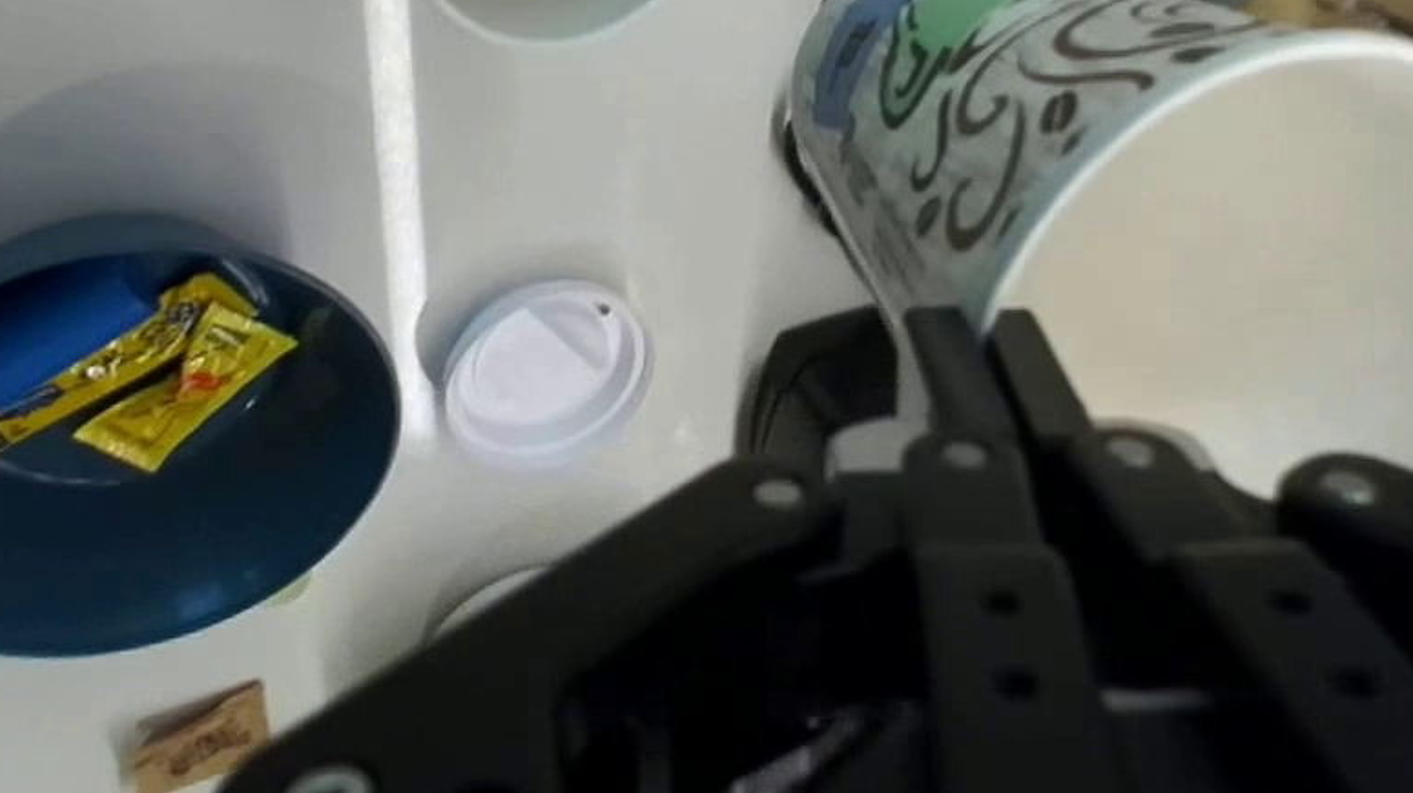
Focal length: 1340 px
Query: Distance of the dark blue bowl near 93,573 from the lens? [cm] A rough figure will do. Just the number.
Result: 48
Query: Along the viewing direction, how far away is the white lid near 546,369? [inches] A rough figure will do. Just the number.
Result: 23
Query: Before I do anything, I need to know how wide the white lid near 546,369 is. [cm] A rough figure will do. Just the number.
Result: 9
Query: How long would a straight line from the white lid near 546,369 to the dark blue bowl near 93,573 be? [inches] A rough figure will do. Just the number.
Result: 8
